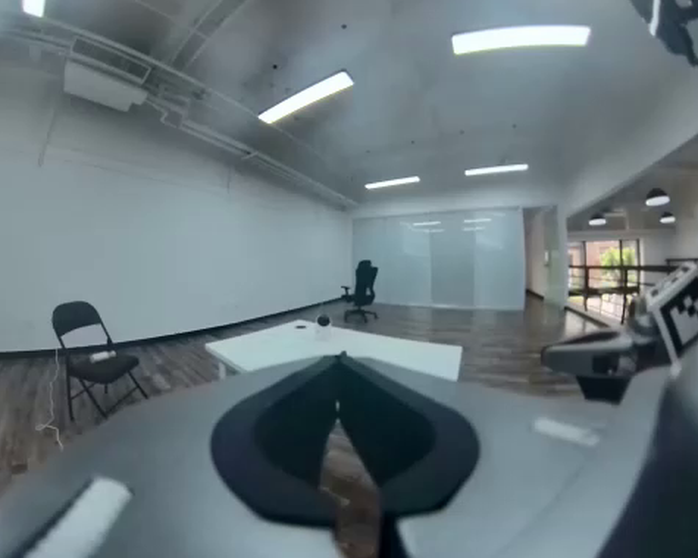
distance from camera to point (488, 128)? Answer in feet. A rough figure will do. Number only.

10

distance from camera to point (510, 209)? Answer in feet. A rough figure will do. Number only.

13

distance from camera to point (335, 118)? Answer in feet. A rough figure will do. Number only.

10

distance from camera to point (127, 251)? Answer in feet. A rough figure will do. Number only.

6

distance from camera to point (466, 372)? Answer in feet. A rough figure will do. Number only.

6

